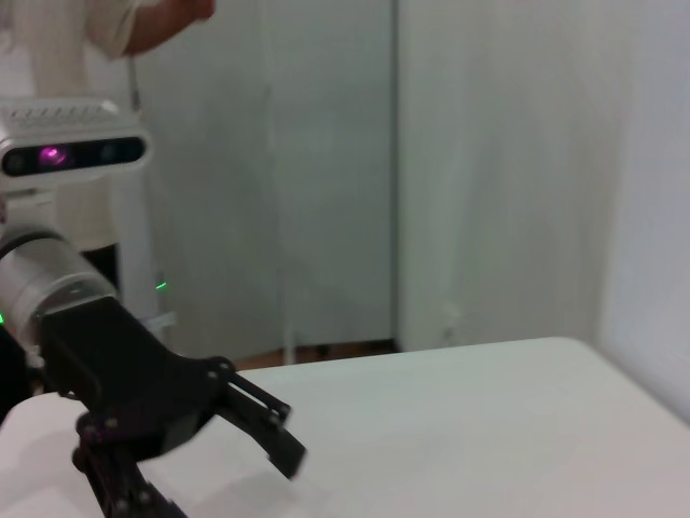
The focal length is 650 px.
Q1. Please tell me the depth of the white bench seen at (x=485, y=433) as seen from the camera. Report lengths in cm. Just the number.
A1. 59.7

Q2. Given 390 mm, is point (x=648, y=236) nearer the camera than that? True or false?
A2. False

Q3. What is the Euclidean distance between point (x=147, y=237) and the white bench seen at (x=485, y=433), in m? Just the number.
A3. 1.374

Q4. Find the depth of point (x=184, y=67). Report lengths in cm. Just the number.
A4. 157.2

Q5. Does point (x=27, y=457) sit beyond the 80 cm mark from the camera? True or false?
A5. False

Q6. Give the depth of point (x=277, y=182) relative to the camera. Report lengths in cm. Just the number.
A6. 167.5

